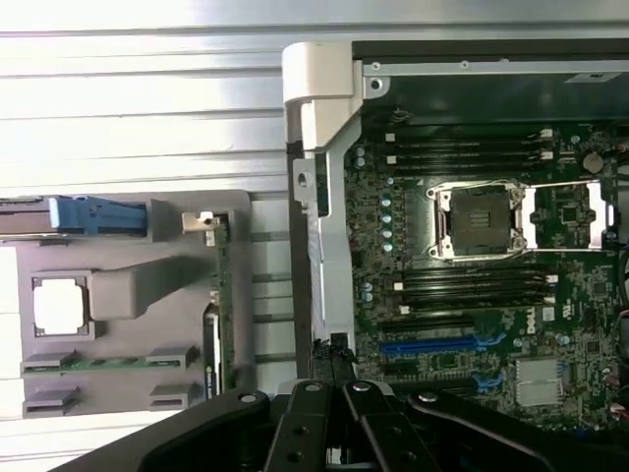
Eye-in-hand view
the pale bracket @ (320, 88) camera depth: 8.1 in.
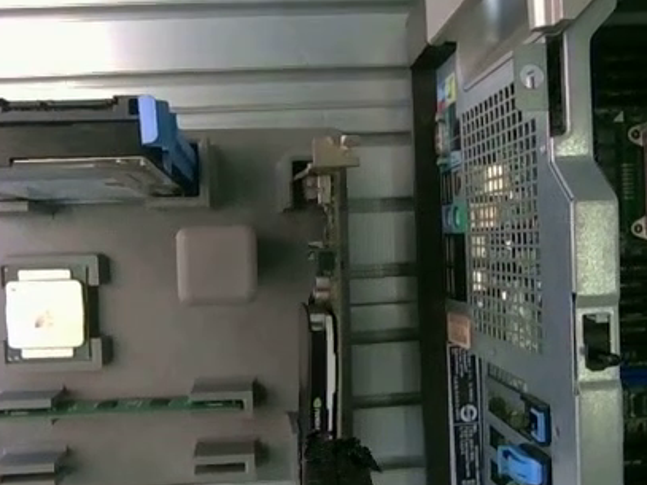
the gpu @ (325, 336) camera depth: 11.6 in.
